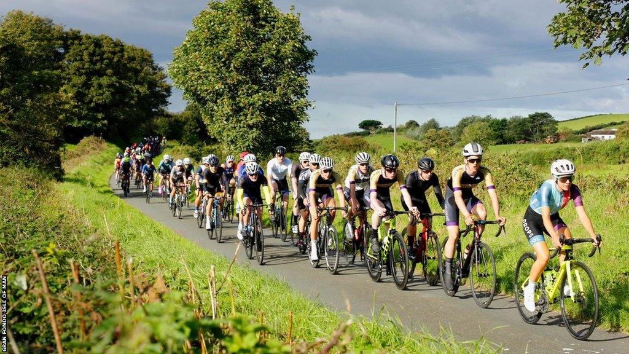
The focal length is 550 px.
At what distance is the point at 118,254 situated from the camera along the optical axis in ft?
11.3

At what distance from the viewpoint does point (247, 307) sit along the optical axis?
6.49 meters

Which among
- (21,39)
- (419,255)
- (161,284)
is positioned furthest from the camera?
(21,39)

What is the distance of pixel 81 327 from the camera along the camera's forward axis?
2.57m

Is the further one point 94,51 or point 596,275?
point 94,51

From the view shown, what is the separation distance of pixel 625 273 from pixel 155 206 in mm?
18004

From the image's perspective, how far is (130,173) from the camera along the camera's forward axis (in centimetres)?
2944

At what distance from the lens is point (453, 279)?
8438 millimetres

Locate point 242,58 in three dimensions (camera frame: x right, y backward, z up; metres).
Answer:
(-3.66, -28.22, 6.05)

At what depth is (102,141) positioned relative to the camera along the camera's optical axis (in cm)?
6062

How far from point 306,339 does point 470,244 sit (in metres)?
3.84

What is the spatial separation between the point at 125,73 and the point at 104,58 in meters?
3.20

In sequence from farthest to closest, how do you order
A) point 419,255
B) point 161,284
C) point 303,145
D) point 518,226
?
point 303,145
point 518,226
point 419,255
point 161,284

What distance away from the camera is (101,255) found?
600cm

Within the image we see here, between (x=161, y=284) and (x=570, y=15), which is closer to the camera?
(x=161, y=284)

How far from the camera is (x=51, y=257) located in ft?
14.4

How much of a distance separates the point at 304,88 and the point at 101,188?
11.7m

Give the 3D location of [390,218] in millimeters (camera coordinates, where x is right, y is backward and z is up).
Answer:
(1298, -9430, -709)

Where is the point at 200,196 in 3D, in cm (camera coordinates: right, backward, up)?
(-347, -1677, -59)

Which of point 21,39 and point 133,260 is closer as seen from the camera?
point 133,260

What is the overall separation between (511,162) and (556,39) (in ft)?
12.2

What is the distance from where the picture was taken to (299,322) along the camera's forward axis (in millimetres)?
5812

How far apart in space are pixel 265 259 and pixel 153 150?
47.1 meters
